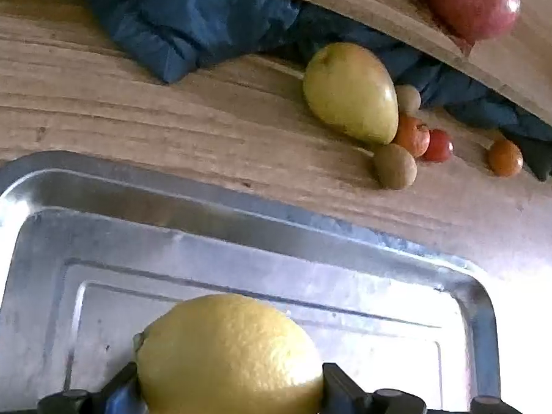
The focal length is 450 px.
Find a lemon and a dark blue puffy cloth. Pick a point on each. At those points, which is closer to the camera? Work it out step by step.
Lemon: at (228, 373), depth ≈ 12.3 cm
Dark blue puffy cloth: at (181, 19), depth ≈ 22.3 cm
Compare the depths: 12.3 < 22.3
Closer to the camera: lemon
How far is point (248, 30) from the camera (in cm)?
24.4
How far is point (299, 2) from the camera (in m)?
0.236
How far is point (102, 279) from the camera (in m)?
0.190
